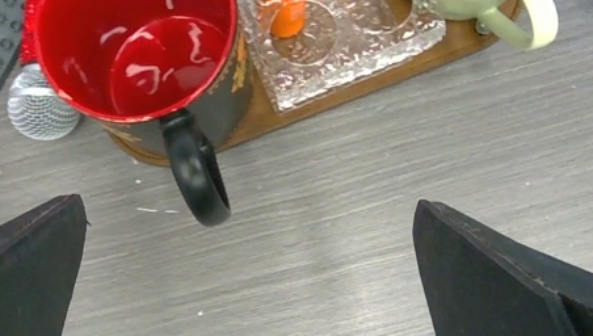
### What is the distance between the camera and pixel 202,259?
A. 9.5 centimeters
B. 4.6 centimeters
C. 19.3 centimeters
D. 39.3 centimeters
D

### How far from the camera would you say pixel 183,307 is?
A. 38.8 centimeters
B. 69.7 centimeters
A

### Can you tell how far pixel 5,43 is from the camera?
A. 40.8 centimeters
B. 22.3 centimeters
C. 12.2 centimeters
A

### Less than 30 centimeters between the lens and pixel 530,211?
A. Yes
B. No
B

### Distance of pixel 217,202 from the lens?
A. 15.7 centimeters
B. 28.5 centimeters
B

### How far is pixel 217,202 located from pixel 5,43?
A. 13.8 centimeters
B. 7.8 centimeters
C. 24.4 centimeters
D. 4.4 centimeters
C

